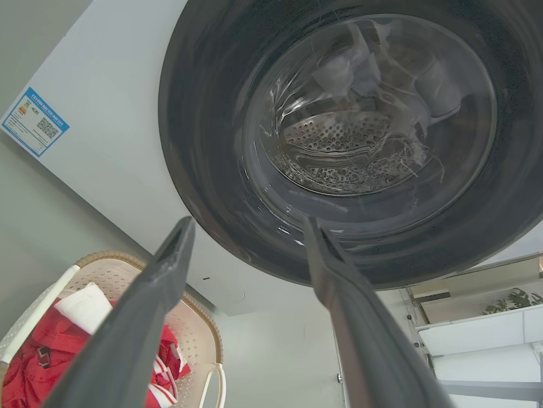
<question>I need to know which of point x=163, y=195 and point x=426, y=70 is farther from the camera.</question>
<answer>Point x=163, y=195 is deeper.</answer>
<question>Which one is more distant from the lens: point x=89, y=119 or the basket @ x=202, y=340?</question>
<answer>The basket @ x=202, y=340, it's more distant.</answer>
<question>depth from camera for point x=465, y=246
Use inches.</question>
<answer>The camera is 15.9 in from point x=465, y=246.</answer>
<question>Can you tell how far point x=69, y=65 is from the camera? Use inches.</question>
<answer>That's 12.8 in.</answer>
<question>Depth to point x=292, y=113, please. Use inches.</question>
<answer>Roughly 14.6 in.</answer>
